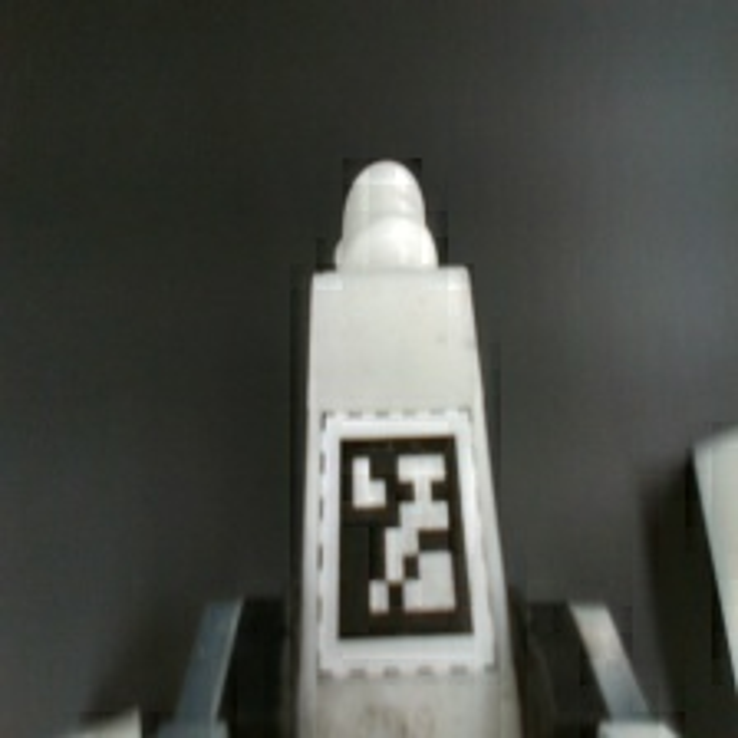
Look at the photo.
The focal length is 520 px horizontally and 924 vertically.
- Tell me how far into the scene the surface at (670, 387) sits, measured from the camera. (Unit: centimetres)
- 18.3 centimetres, roughly.
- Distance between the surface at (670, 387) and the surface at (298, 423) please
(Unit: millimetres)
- Somewhere around 130 millimetres.
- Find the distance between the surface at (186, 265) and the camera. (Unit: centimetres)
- It's 18.4 centimetres away.
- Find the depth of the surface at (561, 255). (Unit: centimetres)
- Close to 18.9 centimetres.
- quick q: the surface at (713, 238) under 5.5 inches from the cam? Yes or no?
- no
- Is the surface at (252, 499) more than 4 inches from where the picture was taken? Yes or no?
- yes
